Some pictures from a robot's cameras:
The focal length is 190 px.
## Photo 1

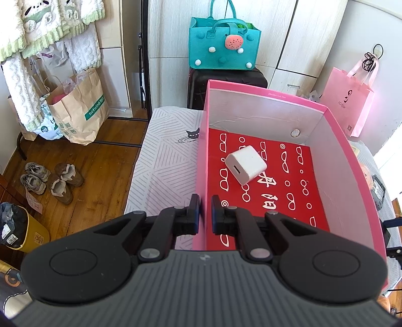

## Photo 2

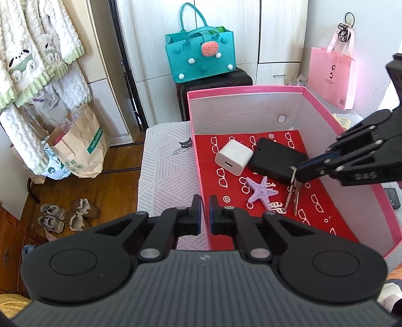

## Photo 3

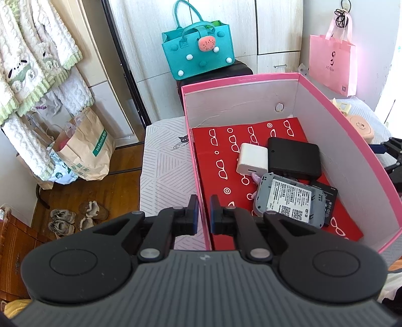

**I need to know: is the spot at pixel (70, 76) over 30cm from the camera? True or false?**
true

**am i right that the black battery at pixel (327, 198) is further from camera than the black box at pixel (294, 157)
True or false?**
false

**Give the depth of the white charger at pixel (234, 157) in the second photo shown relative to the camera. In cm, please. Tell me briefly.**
Somewhere near 25.9cm.

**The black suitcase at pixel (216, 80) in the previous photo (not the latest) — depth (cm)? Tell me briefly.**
Roughly 80.4cm from the viewpoint.

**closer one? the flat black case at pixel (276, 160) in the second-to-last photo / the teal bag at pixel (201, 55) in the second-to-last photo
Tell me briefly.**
The flat black case sits closer.

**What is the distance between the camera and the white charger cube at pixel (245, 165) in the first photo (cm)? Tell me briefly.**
Depth: 23.1cm.

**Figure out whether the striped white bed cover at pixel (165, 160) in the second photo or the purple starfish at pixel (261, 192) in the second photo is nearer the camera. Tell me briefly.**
Looks like the purple starfish.

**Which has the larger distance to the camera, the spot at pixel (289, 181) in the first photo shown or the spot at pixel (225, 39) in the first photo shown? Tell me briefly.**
Farther: the spot at pixel (225, 39) in the first photo shown

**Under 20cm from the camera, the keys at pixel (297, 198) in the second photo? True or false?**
false

